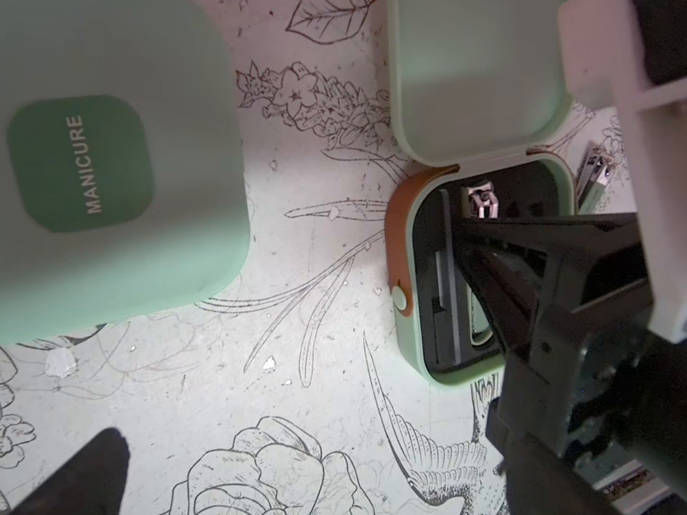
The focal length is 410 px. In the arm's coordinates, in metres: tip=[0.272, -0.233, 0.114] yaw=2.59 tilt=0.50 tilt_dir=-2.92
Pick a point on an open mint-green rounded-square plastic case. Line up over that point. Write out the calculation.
Open mint-green rounded-square plastic case: pixel (414, 344)
Spot straight below the gripper: (237, 311)
Error right in the picture ≈ 0.088 m
Error up in the picture ≈ -0.022 m
Picture right, in the arm's axes = (cos(yaw), sin(yaw)) = (cos(2.59), sin(2.59)) = (-0.852, 0.524)
Picture up, in the arm's axes = (-sin(yaw), cos(yaw)) = (-0.524, -0.852)
Move = error right * picture right + error up * picture up = 0.088 * (-0.852, 0.524) + (-0.022) * (-0.524, -0.852) = (-0.063, 0.065) m
Goal = tip + move = (0.272, -0.233) + (-0.063, 0.065) = (0.209, -0.168) m
Distance to move = sqrt((-0.063)^2 + 0.065^2) = 0.091 m
Lined up already (within 0.02 m)? 0.091 >= 0.02, so no
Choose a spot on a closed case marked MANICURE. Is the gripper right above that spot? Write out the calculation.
Closed case marked MANICURE: pixel (49, 160)
Spot straight below the gripper: (237, 311)
Error right in the picture ≈ -0.065 m
Error up in the picture ≈ 0.065 m
Picture right, in the arm's axes = (cos(yaw), sin(yaw)) = (cos(2.59), sin(2.59)) = (-0.852, 0.524)
Picture up, in the arm's axes = (-sin(yaw), cos(yaw)) = (-0.524, -0.852)
Move = error right * picture right + error up * picture up = -0.065 * (-0.852, 0.524) + 0.065 * (-0.524, -0.852) = (0.021, -0.089) m
Goal = tip + move = (0.272, -0.233) + (0.021, -0.089) = (0.293, -0.322) m
Distance to move = sqrt(0.021^2 + (-0.089)^2) = 0.091 m
Lined up (within 0.02 m)? 0.091 >= 0.02, so no
